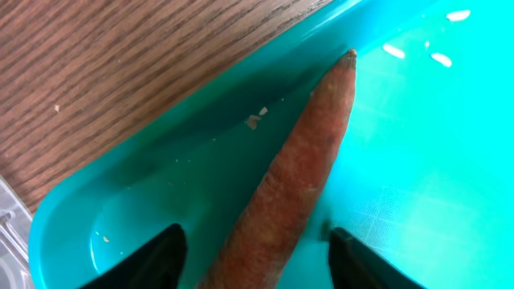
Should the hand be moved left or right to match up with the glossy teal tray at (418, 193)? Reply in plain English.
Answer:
Relative to the gripper, the glossy teal tray at (418, 193) is on the right.
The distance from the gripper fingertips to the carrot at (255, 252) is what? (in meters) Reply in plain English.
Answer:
The straight-line distance between the gripper tips and the carrot at (255, 252) is 0.010 meters.
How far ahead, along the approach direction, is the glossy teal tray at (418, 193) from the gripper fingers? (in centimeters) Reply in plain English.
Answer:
The approach depth from the fingertips to the glossy teal tray at (418, 193) is about 0.7 centimeters.
